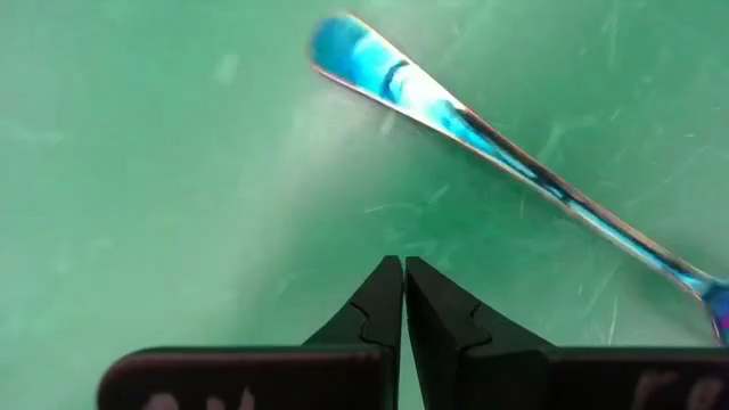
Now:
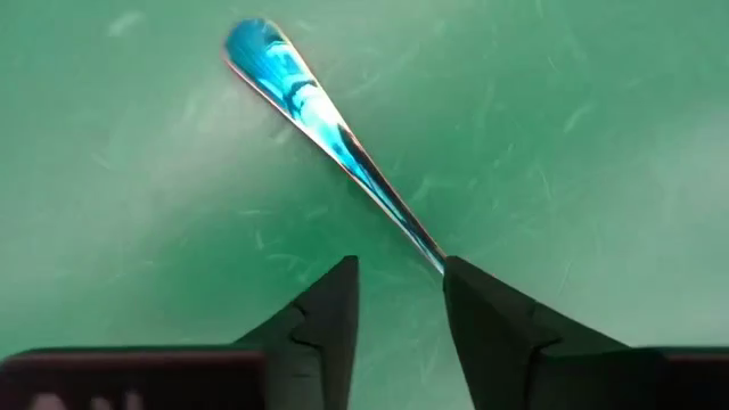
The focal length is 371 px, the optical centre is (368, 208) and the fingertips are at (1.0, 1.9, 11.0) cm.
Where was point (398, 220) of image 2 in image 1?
[530, 179]
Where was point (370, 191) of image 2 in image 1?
[492, 156]
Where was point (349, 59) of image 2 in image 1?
[433, 22]
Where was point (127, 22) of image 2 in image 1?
[232, 64]
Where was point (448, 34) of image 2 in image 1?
out of view
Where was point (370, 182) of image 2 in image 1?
[488, 145]
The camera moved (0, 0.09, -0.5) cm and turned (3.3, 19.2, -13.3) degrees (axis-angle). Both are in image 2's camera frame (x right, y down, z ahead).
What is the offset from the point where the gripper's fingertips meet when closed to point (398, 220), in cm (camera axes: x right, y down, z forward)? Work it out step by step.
Same point in image 1: (530, 179)
Lens distortion: small
Corrected for the turn = (530, 179) rotated by (-3.3, -19.2, 13.3) degrees = (397, 223)
Disparity in y = 223 − 220 = 3 px, too small to triangulate
Depth ≈ 13.2 cm
Right of the camera = (x − centre x) × depth / focal length = (398 − 368) × 13.2 / 371 = 1.1 cm
Down from the camera = (y − centre y) × depth / focal length = (220 − 208) × 13.2 / 371 = 0.4 cm
Offset = (right, down, depth) − fingertips = (1.1, 0.4, 13.2) − (1.0, 1.9, 11.0) = (0.1, -1.5, 2.2) cm
Between the fingers? no
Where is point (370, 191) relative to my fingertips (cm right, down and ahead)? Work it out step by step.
Same point in image 1: (492, 156)
Lens distortion: small
Corrected for the turn = (492, 156) rotated by (-3.3, -19.2, 13.3) degrees = (370, 194)
Disparity in y = 194 − 191 = 3 px, too small to triangulate
Depth ≈ 12.9 cm
Right of the camera = (x − centre x) × depth / focal length = (370 − 368) × 12.9 / 371 = 0.1 cm
Down from the camera = (y − centre y) × depth / focal length = (191 − 208) × 12.9 / 371 = -0.6 cm
Offset = (right, down, depth) − fingertips = (0.1, -0.6, 12.9) − (1.0, 1.9, 11.0) = (-0.9, -2.5, 1.9) cm
Between the fingers? no
